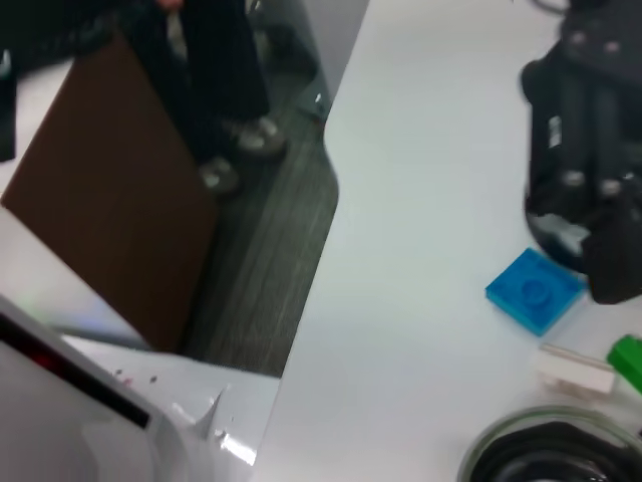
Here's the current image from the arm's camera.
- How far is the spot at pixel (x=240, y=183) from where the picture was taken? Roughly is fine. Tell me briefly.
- About 1.31m from the camera.
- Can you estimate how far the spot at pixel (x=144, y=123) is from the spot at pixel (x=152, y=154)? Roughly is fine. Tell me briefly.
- That's roughly 0.05m.
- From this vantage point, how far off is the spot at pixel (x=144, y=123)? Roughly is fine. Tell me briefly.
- It's 0.99m away.
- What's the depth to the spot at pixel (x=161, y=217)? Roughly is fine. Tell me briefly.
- It's roughly 1.03m from the lens.
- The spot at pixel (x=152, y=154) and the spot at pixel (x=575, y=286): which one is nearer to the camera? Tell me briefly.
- Closer: the spot at pixel (x=575, y=286)
